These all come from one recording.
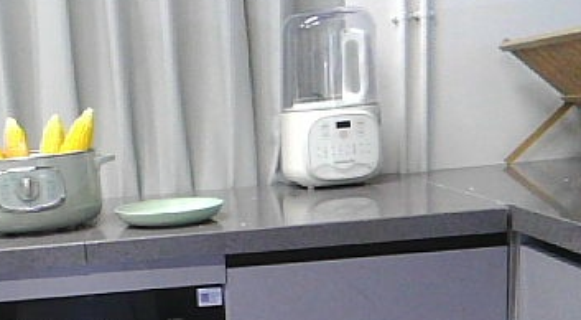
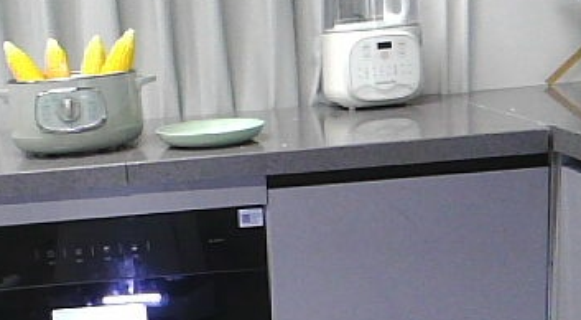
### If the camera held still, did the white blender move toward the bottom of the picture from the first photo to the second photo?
no

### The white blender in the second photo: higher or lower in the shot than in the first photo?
higher

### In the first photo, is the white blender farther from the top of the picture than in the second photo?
yes

